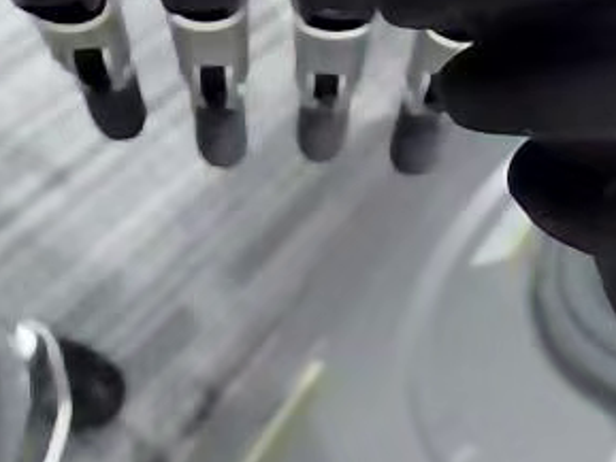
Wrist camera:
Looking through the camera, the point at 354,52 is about 6.1 in away.
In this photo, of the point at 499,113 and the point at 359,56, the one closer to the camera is the point at 499,113.
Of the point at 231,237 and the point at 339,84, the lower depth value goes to the point at 339,84.
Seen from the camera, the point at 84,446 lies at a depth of 18.9 in.
